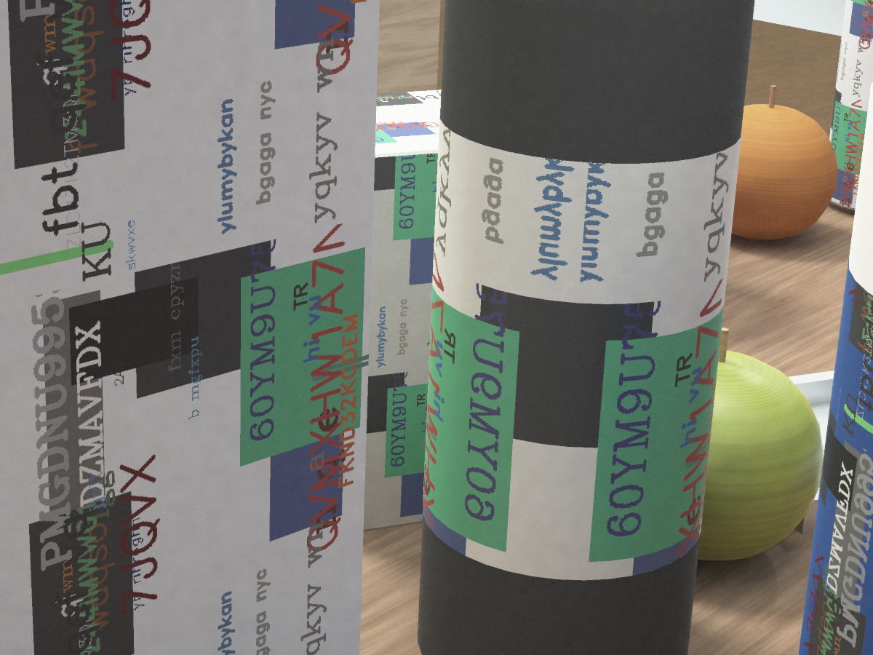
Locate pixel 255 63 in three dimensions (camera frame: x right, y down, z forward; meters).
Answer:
(-0.028, -0.041, 0.296)

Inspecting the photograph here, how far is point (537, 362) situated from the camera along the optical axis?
460mm

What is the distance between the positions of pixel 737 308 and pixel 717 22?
0.363 m

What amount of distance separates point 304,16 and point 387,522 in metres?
0.309

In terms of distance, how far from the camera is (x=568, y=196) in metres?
0.444

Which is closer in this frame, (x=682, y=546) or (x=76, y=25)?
(x=76, y=25)

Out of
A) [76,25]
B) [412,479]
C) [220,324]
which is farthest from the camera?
[412,479]

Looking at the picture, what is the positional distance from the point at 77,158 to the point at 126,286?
0.023m

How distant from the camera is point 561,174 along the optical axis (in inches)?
17.42

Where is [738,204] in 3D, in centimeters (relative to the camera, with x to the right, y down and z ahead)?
(13.6, -5.5, 85.1)

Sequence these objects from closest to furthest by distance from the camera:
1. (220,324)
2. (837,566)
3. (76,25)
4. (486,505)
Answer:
(76,25)
(220,324)
(837,566)
(486,505)

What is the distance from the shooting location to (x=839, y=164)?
91.6 cm

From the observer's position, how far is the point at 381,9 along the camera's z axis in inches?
45.61

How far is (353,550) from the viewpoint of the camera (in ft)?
1.131

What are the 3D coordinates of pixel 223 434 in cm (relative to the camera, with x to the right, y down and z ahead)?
(-3.6, 1.8, 31.4)

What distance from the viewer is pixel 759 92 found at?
4.907 metres

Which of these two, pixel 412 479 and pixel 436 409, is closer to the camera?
pixel 436 409

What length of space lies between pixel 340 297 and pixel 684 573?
205 millimetres

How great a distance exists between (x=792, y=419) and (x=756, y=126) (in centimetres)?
32.0

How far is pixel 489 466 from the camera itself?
0.476 meters

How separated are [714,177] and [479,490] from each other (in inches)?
3.91

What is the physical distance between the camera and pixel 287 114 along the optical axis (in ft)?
0.996
